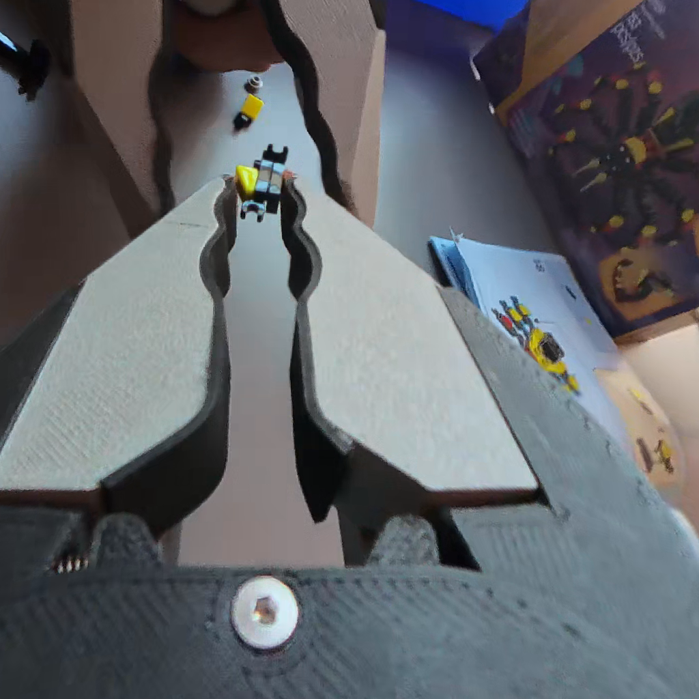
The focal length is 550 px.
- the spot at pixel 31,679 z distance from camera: 49 mm
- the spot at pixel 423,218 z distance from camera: 281 mm
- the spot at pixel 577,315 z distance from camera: 309 mm
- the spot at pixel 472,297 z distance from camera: 256 mm
